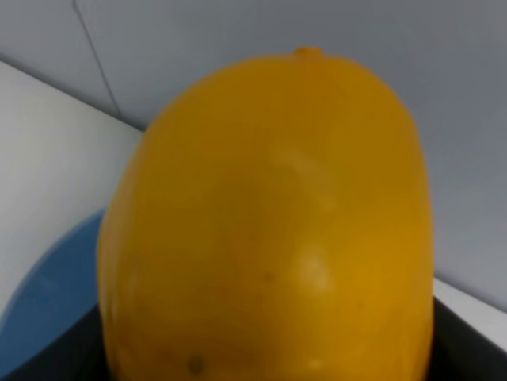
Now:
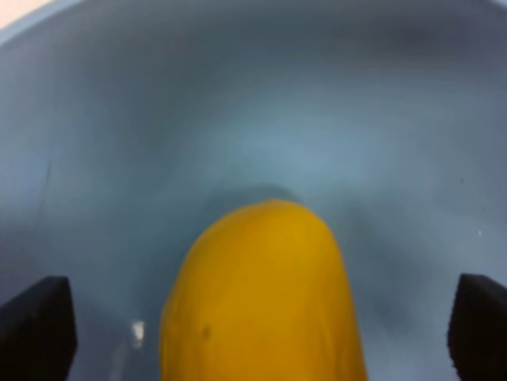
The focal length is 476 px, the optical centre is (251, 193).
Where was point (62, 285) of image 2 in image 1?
on the gripper
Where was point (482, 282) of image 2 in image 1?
on the gripper
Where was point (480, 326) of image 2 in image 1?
on the gripper
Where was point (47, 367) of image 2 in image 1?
on the gripper
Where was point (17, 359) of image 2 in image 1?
on the gripper
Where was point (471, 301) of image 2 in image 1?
on the gripper
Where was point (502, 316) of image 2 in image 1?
on the gripper
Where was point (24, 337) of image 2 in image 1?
on the gripper
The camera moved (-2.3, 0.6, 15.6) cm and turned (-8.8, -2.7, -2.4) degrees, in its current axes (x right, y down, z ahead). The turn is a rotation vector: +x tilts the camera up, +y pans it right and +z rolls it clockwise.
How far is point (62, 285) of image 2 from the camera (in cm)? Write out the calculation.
Same point in image 1: it moves with the camera, so can't triangulate
Estimated depth ≈ 11.3 cm
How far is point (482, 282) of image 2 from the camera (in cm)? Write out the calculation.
Same point in image 1: it moves with the camera, so can't triangulate
Estimated depth ≈ 11.3 cm
